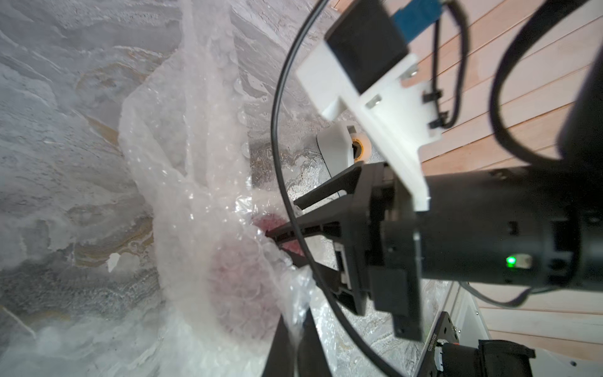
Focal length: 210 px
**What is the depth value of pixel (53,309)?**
13.4 cm.

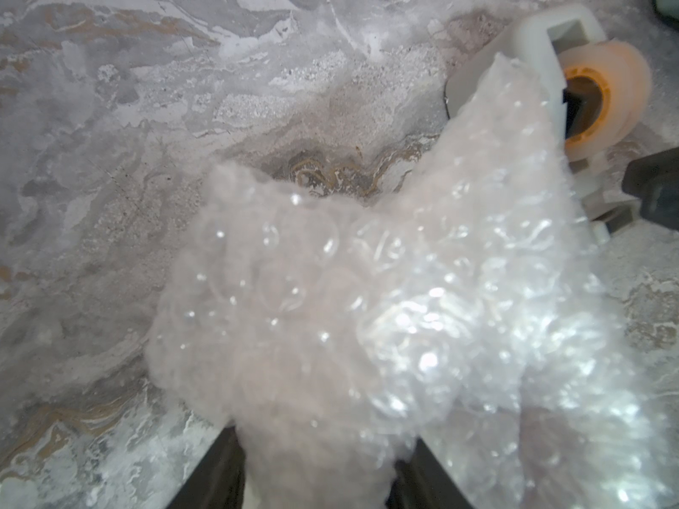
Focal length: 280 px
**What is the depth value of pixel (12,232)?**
11.2 cm.

